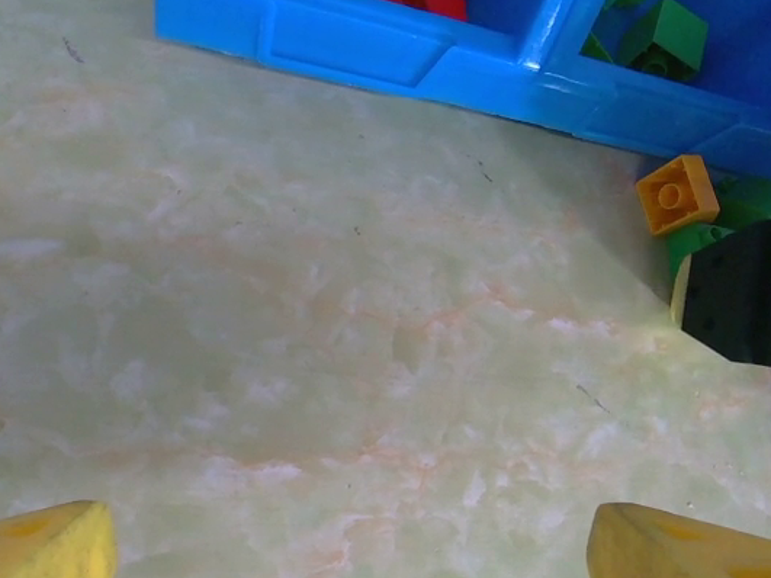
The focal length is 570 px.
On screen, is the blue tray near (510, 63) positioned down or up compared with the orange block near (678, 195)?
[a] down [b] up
b

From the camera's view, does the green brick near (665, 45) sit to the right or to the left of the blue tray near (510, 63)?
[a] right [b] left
a

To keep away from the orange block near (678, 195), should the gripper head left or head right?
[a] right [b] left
b

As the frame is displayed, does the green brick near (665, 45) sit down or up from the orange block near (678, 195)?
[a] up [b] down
a

